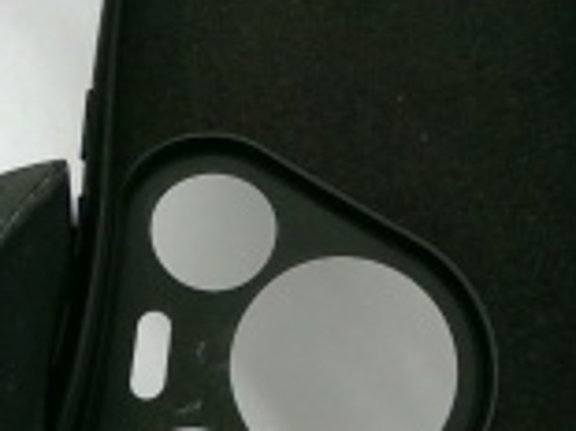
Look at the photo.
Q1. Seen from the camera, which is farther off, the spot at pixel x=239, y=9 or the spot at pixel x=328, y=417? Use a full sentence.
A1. Given the spot at pixel x=239, y=9 and the spot at pixel x=328, y=417, the farther one from the lens is the spot at pixel x=328, y=417.

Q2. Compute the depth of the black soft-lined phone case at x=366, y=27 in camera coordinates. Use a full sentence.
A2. From the look of it, the black soft-lined phone case at x=366, y=27 is 9.9cm from the camera.

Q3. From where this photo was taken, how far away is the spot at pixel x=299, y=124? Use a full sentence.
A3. In this image, the depth of the spot at pixel x=299, y=124 is roughly 9.5cm.

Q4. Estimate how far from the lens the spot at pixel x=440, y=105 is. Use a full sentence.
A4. From the lens, the spot at pixel x=440, y=105 is about 9.5cm away.

